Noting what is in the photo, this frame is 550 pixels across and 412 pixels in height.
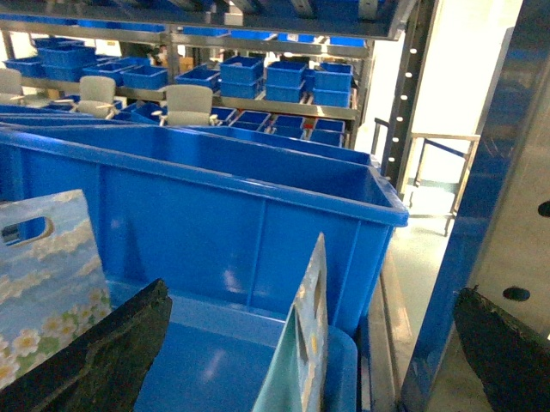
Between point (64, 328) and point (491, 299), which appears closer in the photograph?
point (491, 299)

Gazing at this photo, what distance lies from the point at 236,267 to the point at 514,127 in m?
0.297

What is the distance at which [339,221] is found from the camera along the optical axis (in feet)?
1.158

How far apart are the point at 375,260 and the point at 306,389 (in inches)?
7.67

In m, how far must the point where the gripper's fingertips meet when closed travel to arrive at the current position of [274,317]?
0.299

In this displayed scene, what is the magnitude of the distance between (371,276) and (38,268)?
12.13 inches

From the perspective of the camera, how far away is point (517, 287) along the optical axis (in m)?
0.179

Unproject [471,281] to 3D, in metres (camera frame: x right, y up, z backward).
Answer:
(0.101, -0.035, -0.183)

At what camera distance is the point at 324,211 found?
35.3 cm

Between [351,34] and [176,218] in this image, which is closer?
[176,218]

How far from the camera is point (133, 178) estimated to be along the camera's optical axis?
378mm

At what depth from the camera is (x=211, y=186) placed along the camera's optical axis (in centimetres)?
36.5

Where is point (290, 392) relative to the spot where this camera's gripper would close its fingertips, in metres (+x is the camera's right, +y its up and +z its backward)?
(-0.005, -0.073, -0.085)

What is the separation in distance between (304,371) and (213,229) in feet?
0.721

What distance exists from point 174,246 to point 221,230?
0.063 metres

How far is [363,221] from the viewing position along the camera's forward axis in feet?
1.144

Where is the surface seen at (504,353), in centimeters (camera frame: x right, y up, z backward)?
(5.2, -3.3, -8.1)

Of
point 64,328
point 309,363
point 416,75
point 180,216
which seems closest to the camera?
point 309,363

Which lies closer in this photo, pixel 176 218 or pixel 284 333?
pixel 284 333

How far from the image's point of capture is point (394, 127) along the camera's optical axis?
78.1 centimetres

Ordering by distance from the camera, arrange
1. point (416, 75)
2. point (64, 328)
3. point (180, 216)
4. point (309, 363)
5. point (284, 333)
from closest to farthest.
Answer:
point (284, 333), point (309, 363), point (64, 328), point (180, 216), point (416, 75)

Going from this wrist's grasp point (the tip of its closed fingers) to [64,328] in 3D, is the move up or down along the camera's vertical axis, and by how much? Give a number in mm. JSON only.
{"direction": "down", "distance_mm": 74}

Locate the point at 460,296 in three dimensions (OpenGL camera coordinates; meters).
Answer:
(0.052, -0.024, -0.101)

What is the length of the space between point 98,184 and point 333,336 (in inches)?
11.99

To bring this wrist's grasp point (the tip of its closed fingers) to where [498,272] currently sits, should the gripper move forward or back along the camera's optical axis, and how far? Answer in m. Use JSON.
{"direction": "forward", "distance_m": 0.076}

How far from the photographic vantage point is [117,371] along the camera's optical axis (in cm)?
7.6

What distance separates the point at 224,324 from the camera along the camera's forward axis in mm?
388
